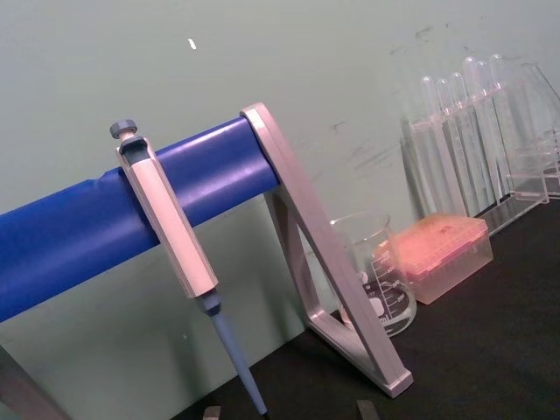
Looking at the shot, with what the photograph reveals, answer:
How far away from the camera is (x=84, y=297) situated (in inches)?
15.02

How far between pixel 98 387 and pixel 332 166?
1.300ft

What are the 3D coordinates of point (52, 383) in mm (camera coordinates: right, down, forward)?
(-252, 198, 377)

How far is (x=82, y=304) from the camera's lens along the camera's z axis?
15.00 inches

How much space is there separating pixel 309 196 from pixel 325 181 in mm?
189

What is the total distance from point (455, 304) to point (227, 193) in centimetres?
28.0

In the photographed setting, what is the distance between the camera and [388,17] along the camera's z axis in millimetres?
500

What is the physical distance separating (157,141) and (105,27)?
5.28 inches

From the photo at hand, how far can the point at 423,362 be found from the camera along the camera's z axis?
12.73 inches

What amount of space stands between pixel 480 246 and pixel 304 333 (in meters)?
0.246

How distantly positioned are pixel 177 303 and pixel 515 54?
691 mm

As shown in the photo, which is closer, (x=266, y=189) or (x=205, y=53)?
(x=266, y=189)

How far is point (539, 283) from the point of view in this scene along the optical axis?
356 mm

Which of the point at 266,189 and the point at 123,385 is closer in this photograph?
the point at 266,189

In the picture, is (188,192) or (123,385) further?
(123,385)

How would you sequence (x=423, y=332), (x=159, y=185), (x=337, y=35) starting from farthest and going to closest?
(x=337, y=35) → (x=423, y=332) → (x=159, y=185)

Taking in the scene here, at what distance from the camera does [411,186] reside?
1.759ft

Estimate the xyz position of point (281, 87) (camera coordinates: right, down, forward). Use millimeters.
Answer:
(0, -152, 450)

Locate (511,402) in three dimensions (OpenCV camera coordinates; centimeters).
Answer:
(17.4, 15.0, 25.8)

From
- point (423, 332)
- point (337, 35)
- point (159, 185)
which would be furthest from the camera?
point (337, 35)

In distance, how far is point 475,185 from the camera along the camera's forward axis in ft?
1.738

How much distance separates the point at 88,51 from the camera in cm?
37.4

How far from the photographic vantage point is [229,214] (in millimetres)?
431
